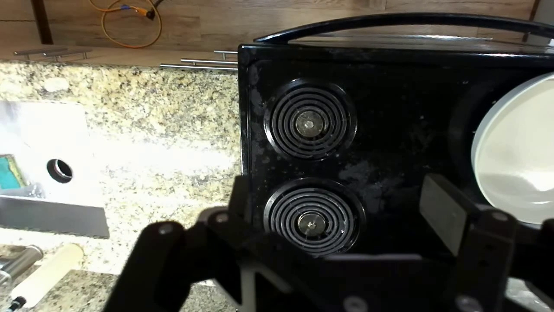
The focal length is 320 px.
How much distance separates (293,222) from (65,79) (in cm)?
63.2

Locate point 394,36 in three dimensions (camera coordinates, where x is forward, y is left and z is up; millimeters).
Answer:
(672, -243, 254)

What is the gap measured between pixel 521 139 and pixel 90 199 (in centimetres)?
103.7

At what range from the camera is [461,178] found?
0.65 metres

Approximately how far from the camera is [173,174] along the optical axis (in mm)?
817

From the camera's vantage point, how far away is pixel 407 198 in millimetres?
690

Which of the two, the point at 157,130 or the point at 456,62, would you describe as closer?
the point at 456,62

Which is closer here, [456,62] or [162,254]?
[162,254]

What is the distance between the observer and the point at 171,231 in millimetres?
105

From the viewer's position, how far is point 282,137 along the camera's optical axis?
2.223 ft

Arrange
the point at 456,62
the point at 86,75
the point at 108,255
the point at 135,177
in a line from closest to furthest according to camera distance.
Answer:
the point at 456,62 < the point at 86,75 < the point at 135,177 < the point at 108,255

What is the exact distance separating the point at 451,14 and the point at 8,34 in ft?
6.11

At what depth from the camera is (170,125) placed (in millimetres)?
759

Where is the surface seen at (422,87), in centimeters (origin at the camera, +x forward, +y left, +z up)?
(59.7, -27.0, 13.0)

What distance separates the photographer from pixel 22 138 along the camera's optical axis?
836mm

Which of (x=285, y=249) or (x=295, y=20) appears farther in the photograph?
(x=295, y=20)

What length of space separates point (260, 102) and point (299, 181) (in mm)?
195

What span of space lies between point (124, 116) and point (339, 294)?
80.2 cm

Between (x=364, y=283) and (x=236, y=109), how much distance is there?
26.19 inches

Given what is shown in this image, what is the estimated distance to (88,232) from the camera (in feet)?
3.12

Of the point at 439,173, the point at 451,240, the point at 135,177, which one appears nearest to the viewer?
the point at 451,240

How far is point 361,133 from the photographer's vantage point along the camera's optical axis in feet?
2.13

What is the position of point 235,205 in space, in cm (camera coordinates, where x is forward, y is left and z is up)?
(12.7, 1.7, -1.9)
